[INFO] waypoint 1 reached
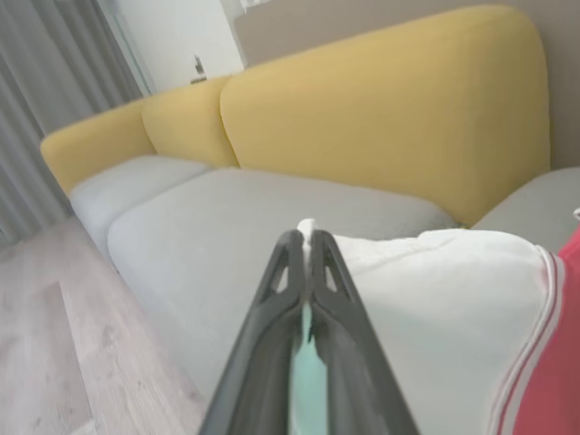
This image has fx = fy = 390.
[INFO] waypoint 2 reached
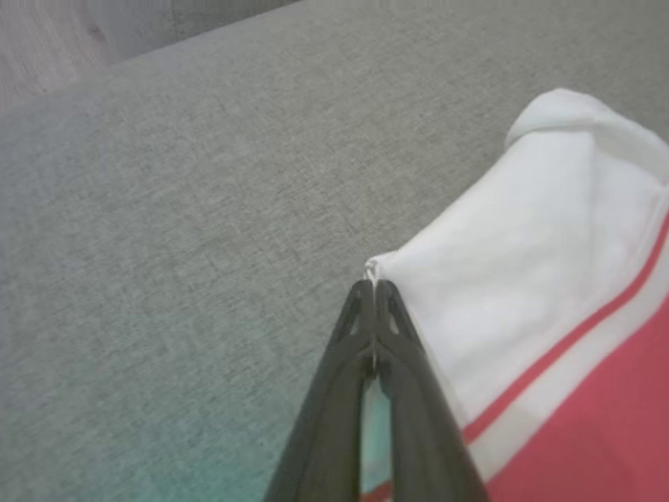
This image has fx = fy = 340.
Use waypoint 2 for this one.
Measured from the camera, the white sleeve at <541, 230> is 0.09 meters away.
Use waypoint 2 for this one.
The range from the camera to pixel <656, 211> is 0.10 meters.
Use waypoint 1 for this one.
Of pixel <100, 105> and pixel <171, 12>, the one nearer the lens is pixel <171, 12>.
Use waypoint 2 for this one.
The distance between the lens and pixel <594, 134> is 0.10 meters.
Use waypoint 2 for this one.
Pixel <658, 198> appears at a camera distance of 0.10 meters.
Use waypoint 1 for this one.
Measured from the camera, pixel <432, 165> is 0.82 meters away.
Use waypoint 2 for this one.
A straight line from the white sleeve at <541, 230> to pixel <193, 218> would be 0.11 meters long.
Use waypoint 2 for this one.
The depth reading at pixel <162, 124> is 0.13 meters.
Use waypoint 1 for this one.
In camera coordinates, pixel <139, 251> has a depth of 1.09 meters.
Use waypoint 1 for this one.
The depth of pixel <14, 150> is 2.98 meters.
